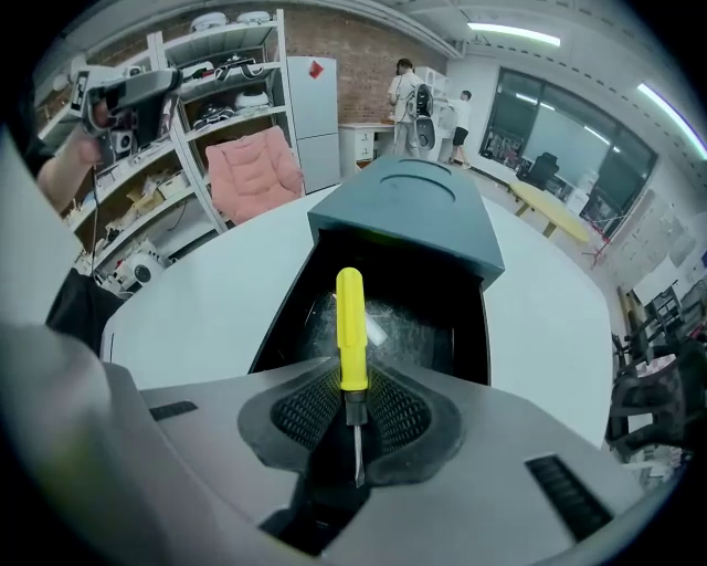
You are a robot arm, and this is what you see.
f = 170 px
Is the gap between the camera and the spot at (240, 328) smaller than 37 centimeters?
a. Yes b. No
a
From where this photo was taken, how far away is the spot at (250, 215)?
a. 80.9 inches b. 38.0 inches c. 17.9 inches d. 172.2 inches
b
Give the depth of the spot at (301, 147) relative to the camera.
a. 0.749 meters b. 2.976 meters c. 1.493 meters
c
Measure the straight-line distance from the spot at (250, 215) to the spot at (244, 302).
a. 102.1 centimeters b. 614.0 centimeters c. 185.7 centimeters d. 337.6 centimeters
a
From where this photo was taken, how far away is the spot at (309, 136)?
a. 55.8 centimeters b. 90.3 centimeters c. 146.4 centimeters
c
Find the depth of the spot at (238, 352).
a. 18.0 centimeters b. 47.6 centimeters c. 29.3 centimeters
a
